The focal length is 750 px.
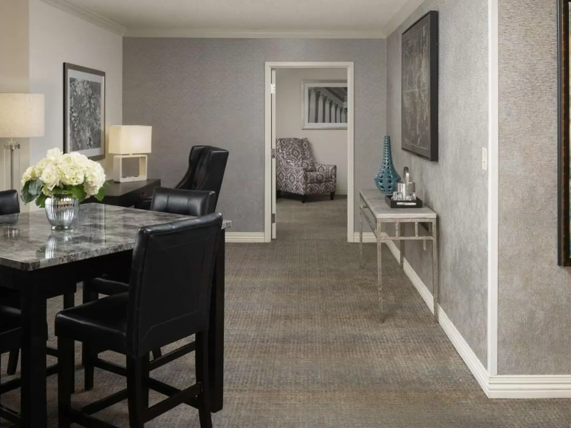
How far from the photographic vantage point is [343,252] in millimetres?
7666

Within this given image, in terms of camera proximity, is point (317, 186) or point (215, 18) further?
point (317, 186)

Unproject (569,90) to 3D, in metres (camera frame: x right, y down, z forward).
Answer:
(1.26, -0.55, 3.48)

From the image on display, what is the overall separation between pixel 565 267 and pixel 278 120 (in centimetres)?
963

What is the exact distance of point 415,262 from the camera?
612 cm

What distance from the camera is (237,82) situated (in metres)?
8.13

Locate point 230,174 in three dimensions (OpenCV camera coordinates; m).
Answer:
(-0.61, -0.44, 8.29)

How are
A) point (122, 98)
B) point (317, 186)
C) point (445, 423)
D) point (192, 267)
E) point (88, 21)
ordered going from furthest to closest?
1. point (317, 186)
2. point (122, 98)
3. point (88, 21)
4. point (445, 423)
5. point (192, 267)

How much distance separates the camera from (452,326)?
15.0 feet

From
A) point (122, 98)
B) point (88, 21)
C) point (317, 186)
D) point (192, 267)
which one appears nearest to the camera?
point (192, 267)

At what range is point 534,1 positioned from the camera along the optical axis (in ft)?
11.5

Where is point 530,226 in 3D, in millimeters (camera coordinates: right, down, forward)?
(1131, 61, 3568)

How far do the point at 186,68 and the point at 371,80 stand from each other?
78.0 inches

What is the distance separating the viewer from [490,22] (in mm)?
3545

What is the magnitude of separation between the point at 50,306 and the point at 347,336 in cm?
217

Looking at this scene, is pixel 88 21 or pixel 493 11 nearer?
pixel 493 11

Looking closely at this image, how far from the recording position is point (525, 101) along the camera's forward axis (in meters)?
3.53

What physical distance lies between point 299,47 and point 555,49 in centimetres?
488

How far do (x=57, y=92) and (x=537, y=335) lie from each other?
4.13m

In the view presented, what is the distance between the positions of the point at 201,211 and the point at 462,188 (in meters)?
1.54

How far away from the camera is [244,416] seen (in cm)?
327

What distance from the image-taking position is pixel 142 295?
98.1 inches

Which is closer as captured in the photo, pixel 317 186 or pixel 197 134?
pixel 197 134
